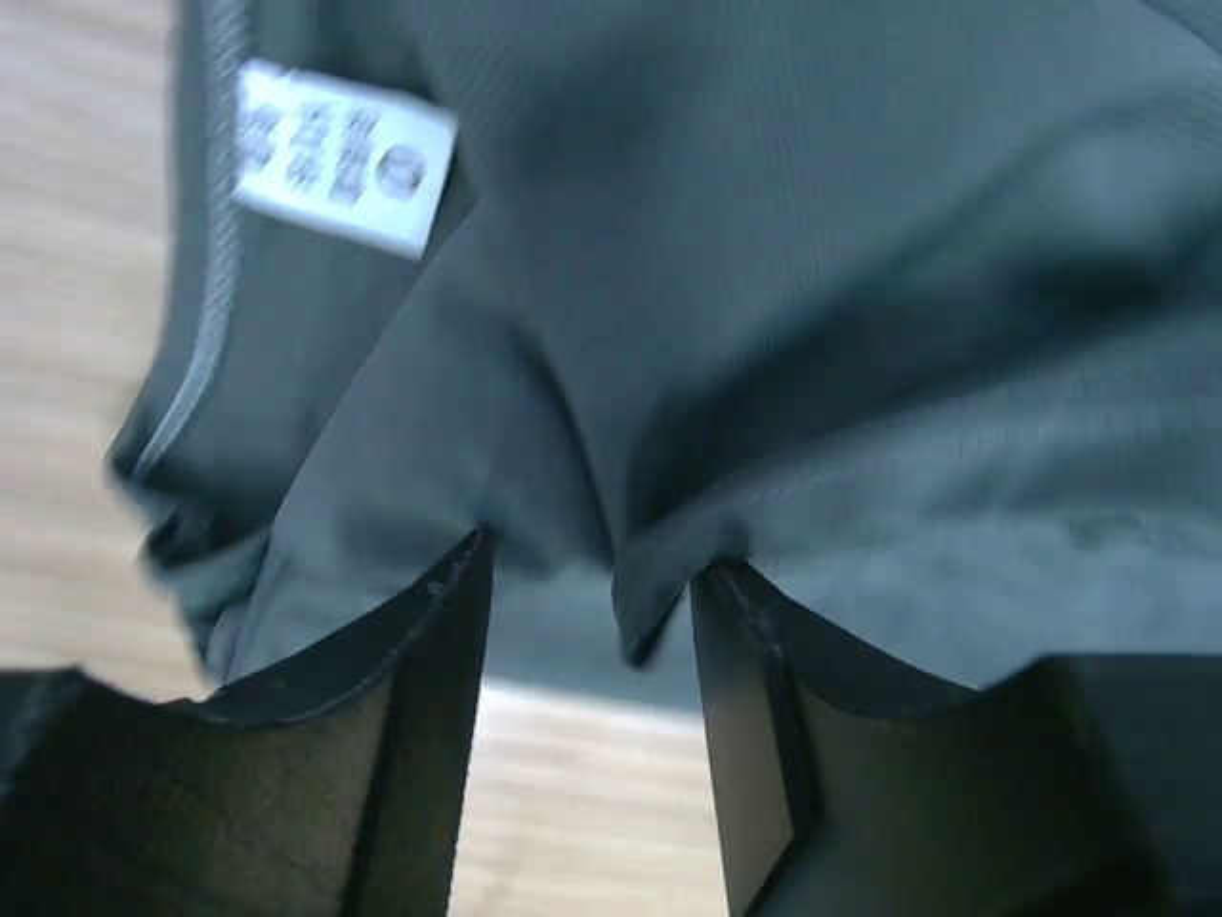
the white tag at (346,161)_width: 3.1 cm
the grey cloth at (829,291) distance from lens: 13.1 cm
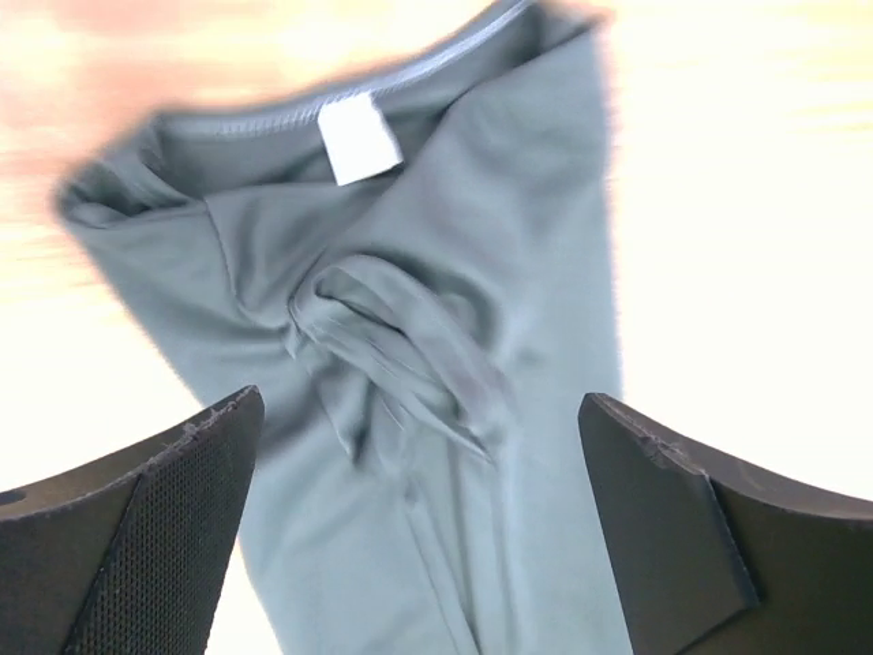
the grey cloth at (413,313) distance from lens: 27.7 cm
